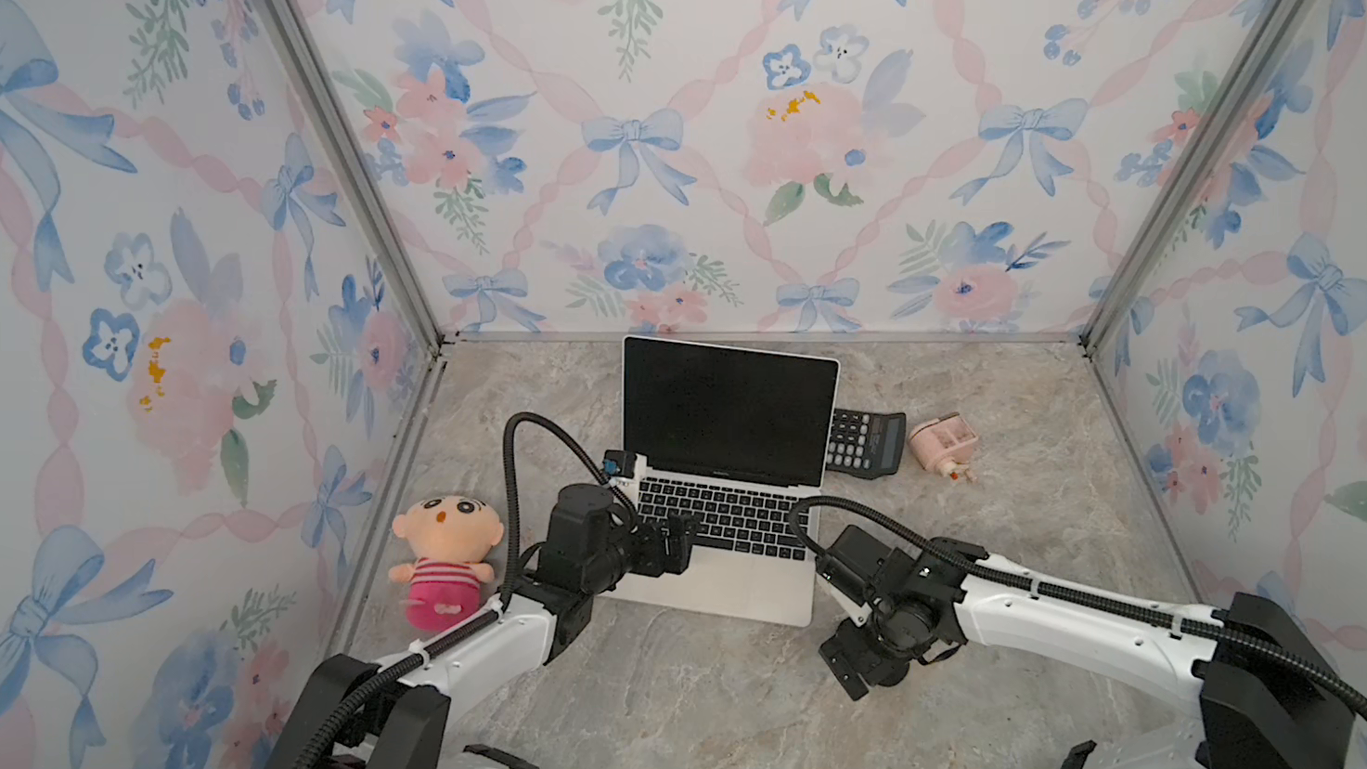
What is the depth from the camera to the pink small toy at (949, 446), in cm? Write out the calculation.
Opposite edges: (924, 422), (974, 471)
True size ≈ 11.0 cm
Apparent size = √((974 − 924)² + (471 − 422)²) = 70 px
Focal length ≈ 690 px
Distance = focal length × true size ÷ apparent size = 690 × 11.0 ÷ 70 = 108.4 cm
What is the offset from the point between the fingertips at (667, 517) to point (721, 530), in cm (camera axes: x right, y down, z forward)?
6.9, 3.1, 8.2
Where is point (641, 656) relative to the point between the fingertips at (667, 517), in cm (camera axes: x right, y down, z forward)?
-3.2, 17.3, -1.6
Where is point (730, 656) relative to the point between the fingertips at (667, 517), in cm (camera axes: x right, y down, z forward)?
8.1, 17.3, -1.7
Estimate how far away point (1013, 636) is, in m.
0.550
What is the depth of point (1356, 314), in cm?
74.9
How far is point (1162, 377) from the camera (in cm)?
108.2
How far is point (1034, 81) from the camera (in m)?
0.923
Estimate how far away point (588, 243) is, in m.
1.117
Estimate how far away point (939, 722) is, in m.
0.831
